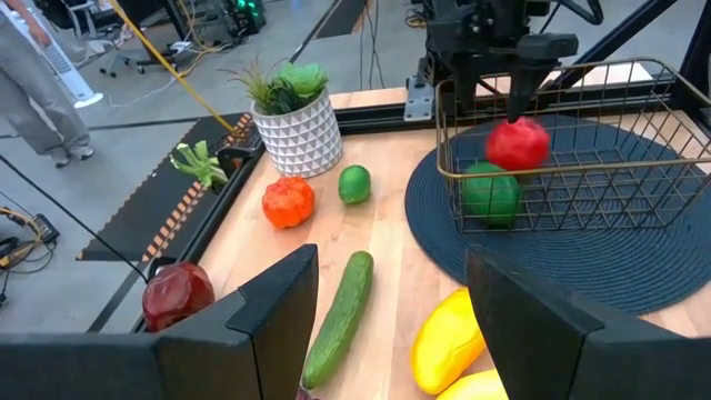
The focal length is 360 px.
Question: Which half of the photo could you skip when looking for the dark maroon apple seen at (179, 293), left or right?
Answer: right

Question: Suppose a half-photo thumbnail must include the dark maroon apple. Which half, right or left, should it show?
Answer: left

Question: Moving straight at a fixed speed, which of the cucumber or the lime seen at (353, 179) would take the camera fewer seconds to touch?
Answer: the cucumber

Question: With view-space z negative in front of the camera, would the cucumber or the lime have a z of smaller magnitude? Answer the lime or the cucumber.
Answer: the cucumber

